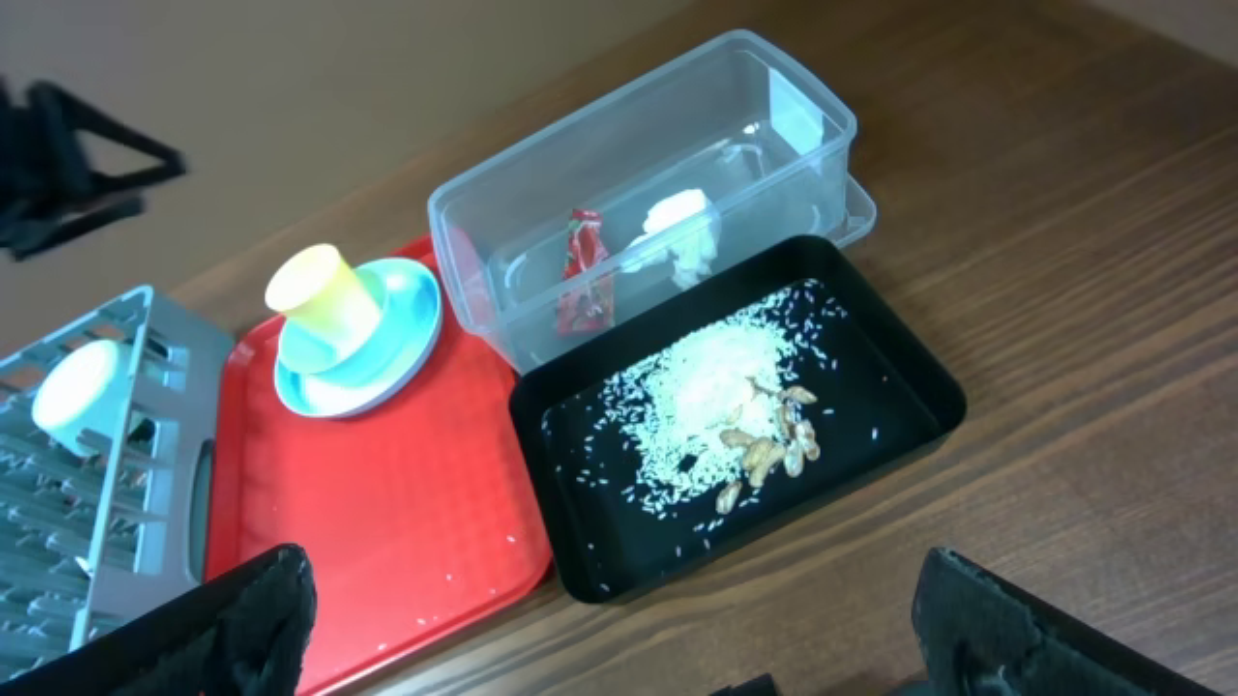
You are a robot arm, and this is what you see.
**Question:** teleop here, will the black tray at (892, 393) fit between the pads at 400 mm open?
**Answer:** yes

